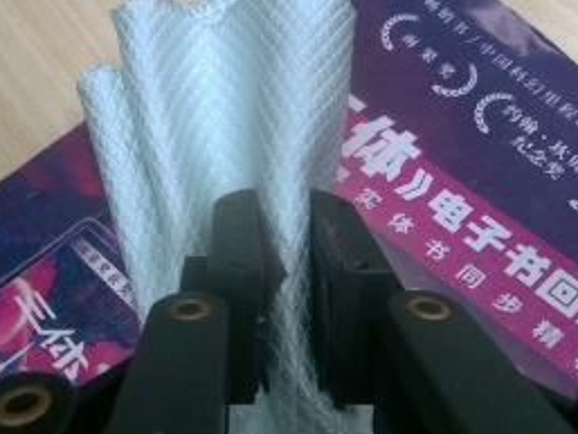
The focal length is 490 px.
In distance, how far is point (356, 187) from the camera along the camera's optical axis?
0.407 feet

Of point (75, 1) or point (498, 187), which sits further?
point (75, 1)

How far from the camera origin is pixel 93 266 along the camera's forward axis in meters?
0.113

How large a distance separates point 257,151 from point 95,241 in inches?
1.98

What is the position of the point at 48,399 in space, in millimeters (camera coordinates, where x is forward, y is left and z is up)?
(54, 28, -21)

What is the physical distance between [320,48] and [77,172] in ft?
0.228

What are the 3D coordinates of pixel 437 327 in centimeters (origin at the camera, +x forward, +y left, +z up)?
(6.7, -1.9, -1.4)

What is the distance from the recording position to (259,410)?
85mm

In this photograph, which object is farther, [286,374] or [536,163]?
[536,163]

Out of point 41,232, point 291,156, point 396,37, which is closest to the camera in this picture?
point 291,156

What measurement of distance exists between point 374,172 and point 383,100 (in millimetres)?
21

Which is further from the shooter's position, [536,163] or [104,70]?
[536,163]

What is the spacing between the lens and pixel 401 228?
12.1 centimetres

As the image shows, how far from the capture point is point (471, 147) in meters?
0.130

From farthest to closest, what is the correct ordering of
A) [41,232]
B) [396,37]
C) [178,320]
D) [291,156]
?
1. [396,37]
2. [41,232]
3. [291,156]
4. [178,320]

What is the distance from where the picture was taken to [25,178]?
11.9 centimetres

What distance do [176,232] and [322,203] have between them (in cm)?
2.8

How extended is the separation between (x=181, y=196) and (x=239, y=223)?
0.056ft

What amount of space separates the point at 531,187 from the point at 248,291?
87 millimetres

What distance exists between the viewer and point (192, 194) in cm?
9.5

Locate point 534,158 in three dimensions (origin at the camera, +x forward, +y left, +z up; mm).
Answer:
(130, -61, 15)

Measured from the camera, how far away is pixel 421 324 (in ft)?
0.220

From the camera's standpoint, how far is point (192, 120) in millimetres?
97
